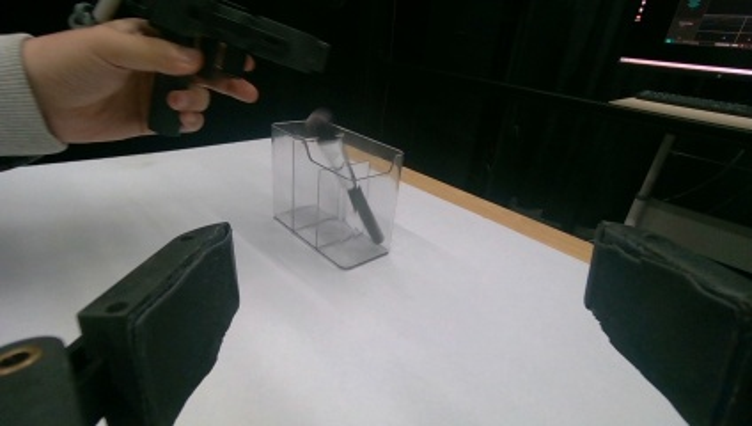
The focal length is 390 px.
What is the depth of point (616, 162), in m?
1.844
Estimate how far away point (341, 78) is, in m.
1.428
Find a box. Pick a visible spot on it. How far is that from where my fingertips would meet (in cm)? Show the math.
Where the fingertips would meet: at (405, 235), depth ≈ 11.2 cm
Box: at (305, 167), depth ≈ 34.4 cm
Ahead = object depth − fingertip depth = 34.4 − 11.2 = 23.2 cm
Right of the fingertips ≈ -7.1 cm
Down from the fingertips ≈ -4.7 cm
Distance = √(ahead² + right² + down²) = √(23.2² + (-7.1)² + (-4.7)²) = 24.7 cm
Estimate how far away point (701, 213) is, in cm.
141.3
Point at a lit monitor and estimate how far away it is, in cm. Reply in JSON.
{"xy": [701, 34], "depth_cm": 126.2}
